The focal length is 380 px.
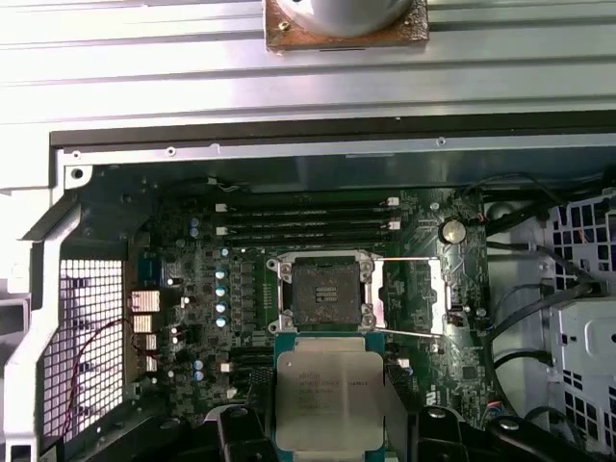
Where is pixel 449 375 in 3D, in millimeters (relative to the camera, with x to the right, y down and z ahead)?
(125, 122, 329)

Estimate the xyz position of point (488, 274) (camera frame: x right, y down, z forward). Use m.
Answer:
(0.160, 0.035, 0.334)

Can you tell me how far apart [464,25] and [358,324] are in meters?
0.305

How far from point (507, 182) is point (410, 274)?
0.117m

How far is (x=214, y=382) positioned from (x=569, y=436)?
1.022 feet

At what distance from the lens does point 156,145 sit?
0.195 metres

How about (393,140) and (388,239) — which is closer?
(393,140)

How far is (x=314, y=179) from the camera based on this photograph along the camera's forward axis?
30.3 cm

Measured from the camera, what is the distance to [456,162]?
25.5 cm

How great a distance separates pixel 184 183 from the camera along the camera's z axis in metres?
0.291

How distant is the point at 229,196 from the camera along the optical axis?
34.2 centimetres

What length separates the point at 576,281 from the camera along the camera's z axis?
309 mm

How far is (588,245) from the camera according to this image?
0.296 m

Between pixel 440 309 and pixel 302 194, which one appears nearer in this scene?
pixel 440 309

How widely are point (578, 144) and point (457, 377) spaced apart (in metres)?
0.219

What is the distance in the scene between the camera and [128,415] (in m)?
0.293

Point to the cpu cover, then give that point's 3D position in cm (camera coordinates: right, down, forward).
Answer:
[411,295], at (9.2, 5.3, 33.4)

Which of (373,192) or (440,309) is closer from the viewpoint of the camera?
(440,309)
